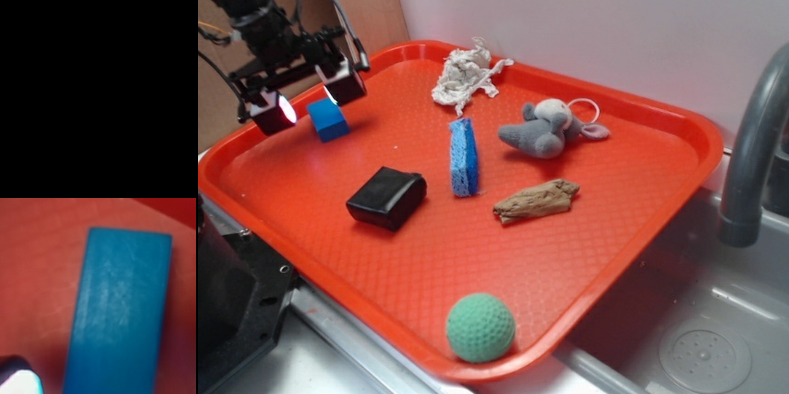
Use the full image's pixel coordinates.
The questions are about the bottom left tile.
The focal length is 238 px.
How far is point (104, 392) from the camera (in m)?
0.086
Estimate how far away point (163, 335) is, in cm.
9.5
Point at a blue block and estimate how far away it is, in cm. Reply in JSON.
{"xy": [118, 324], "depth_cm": 8.8}
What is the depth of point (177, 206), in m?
0.096
